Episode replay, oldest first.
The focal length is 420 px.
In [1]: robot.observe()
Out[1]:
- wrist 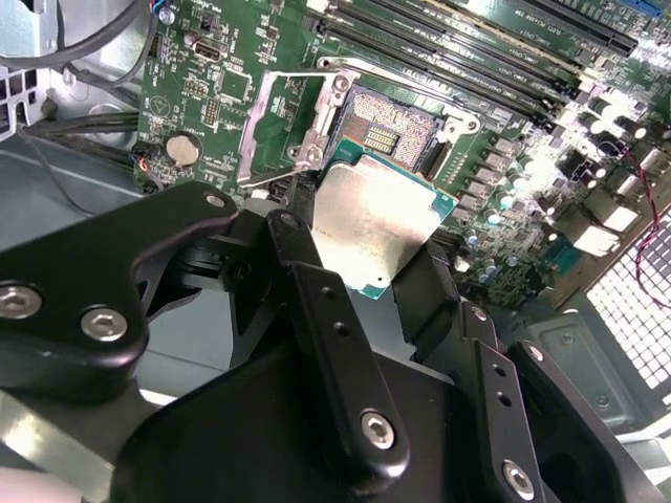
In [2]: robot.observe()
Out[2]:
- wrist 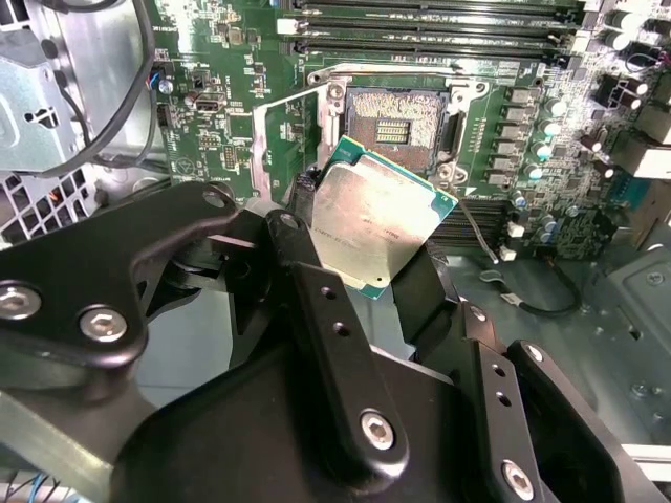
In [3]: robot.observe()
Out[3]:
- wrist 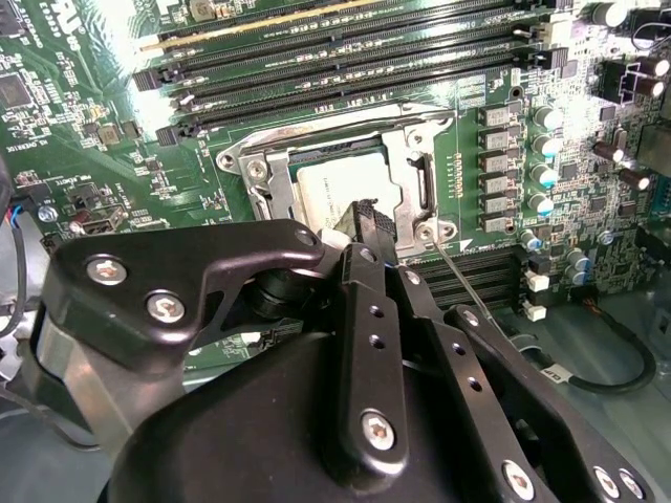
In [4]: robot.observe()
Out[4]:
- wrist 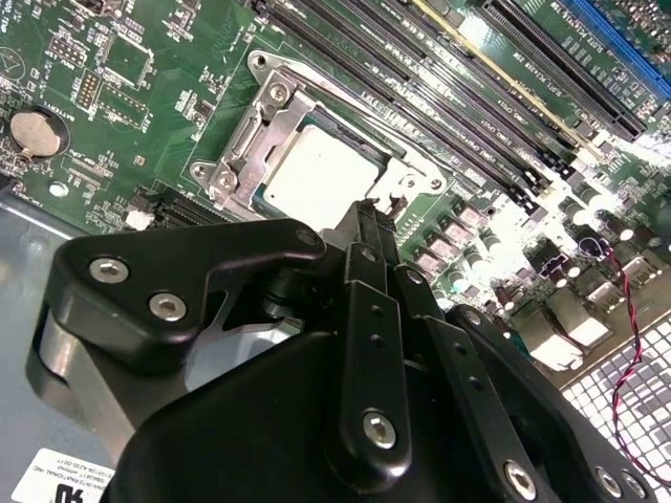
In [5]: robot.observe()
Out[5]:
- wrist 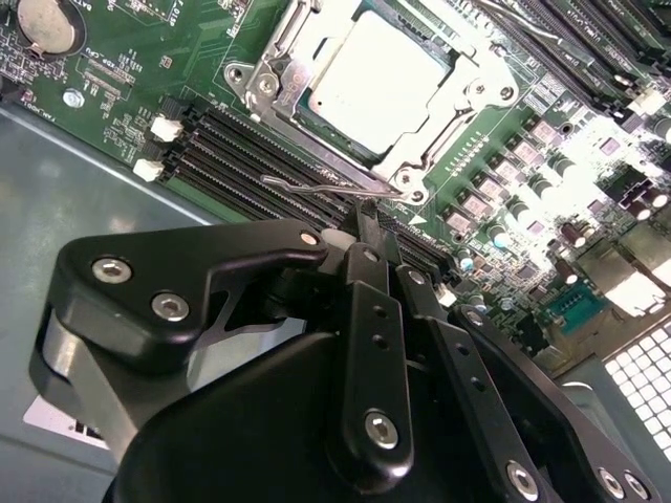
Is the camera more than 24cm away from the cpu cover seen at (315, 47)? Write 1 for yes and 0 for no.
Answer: 0
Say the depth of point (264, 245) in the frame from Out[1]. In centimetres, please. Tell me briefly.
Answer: Estimated at 11.1cm.
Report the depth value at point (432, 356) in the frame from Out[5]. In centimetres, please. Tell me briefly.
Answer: Maybe 9.6cm.
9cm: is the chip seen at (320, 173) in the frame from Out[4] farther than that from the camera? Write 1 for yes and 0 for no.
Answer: 1
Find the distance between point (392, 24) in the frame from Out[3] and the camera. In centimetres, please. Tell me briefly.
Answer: That's 15.6cm.
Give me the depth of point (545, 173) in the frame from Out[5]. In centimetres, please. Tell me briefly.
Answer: Roughly 18.7cm from the viewpoint.
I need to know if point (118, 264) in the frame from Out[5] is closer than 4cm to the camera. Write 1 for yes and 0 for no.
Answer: 0
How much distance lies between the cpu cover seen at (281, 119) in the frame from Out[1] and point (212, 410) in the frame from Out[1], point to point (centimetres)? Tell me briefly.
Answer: approx 21.3cm
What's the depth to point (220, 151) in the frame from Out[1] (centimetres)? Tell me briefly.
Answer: Looks like 26.4cm.
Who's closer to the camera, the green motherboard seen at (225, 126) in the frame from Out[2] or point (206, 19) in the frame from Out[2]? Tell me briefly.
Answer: The closer one is point (206, 19) in the frame from Out[2].
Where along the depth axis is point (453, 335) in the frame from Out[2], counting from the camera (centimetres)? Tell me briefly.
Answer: About 11.4cm from the camera.
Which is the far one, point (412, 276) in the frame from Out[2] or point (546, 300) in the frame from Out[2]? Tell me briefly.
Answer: Point (546, 300) in the frame from Out[2] is the farther one.
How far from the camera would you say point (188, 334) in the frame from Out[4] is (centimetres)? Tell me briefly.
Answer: I'd estimate 7.0cm.
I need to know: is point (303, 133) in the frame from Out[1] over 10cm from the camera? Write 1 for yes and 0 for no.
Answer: 1
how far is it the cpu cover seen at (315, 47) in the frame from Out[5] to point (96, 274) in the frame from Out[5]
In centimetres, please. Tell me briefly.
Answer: Best guess: 11.8cm.
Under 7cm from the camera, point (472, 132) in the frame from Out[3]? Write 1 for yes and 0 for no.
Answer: 0
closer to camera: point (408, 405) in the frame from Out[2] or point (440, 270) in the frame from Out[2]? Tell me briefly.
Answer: Point (408, 405) in the frame from Out[2] is closest.
